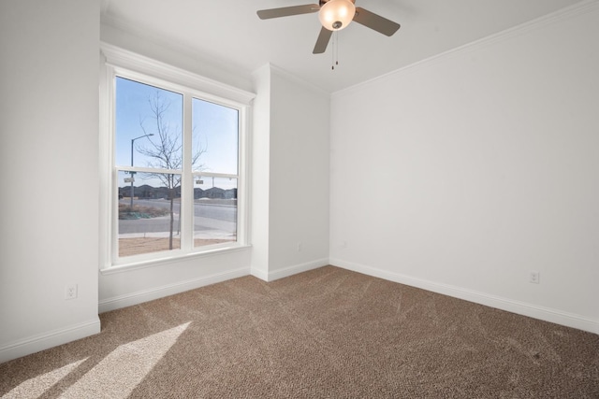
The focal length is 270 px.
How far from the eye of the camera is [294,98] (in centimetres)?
390

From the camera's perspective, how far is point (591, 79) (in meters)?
2.36

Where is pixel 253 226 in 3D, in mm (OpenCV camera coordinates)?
(-652, 382, 3855)

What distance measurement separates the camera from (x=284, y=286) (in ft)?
11.2

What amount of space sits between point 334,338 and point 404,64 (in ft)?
10.7

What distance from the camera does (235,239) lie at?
3824mm

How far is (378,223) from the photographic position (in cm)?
388

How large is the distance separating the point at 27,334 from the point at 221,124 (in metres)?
2.73

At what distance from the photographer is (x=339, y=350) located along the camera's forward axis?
2053mm

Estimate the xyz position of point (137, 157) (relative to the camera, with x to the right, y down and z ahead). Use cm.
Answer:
(-174, -45, 293)

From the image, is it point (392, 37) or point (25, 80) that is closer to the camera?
point (25, 80)

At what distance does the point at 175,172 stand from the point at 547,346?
382cm

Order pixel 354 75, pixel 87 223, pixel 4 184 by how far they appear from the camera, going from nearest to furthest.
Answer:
pixel 4 184
pixel 87 223
pixel 354 75

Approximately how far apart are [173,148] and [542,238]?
3.94 metres

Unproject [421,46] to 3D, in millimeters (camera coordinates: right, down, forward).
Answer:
(1350, -1697, 3027)

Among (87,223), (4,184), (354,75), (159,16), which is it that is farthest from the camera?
(354,75)

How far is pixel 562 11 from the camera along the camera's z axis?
243 cm

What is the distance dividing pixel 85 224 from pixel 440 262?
360 cm

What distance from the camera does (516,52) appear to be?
2723mm

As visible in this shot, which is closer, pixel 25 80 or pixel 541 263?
pixel 25 80

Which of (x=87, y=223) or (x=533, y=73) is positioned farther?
(x=533, y=73)

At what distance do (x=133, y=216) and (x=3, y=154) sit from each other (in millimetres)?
1187

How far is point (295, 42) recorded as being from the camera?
118 inches
